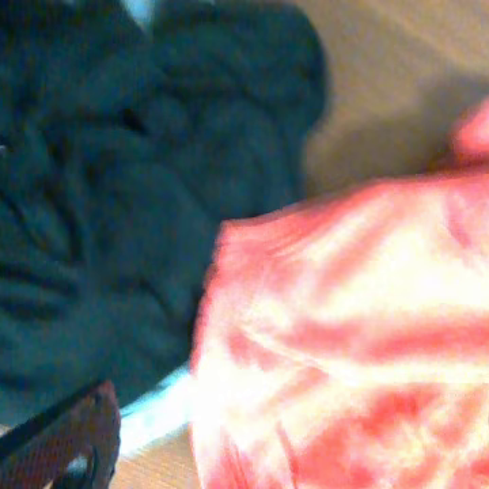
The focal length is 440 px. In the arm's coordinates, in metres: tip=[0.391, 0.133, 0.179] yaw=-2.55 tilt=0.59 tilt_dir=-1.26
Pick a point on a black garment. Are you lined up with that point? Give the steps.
Black garment: pixel (42, 251)
Going straight down, the gripper lands at: (255, 333)
Error right in the image ≈ -0.102 m
Error up in the image ≈ 0.041 m
Image right, in the arm's axes = (cos(yaw), sin(yaw)) = (cos(-2.55), sin(-2.55)) = (-0.830, -0.558)
Image up, in the arm's axes = (-sin(yaw), cos(yaw)) = (0.558, -0.830)
Move = error right · image right + error up · image up = -0.102 · (-0.830, -0.558) + 0.041 · (0.558, -0.830) = (0.108, 0.023) m
New position = tip + move = (0.391, 0.133) + (0.108, 0.023) = (0.499, 0.156) m
Distance to move = √(0.108² + 0.023²) = 0.110 m
Lined up (within 0.02 m)? 0.110 ≥ 0.02, so no
